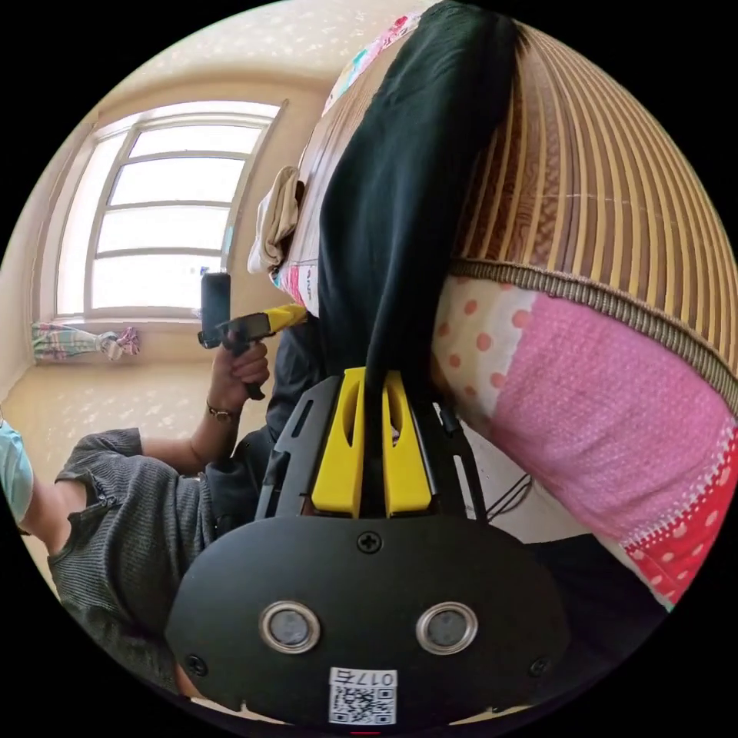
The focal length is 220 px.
1. How far off is the spot at pixel (x=276, y=194) from whoever took this picture?
Roughly 56.6 cm
2. How far off is the spot at pixel (x=281, y=194) from whoever took this picture?
Roughly 57.2 cm
3. How far off is the spot at pixel (x=211, y=221) from whoever took this picture?
Roughly 116.3 cm
4. How far off is the spot at pixel (x=184, y=331) from whoever took this picture?
Roughly 132.8 cm
5. How far off is the spot at pixel (x=207, y=358) from whoever took this picture?
Roughly 153.1 cm
6. How far off is the spot at pixel (x=267, y=249) from whoever took this picture?
Roughly 62.5 cm
7. what is distance of the spot at pixel (x=211, y=244) to the camera
Roughly 126.0 cm
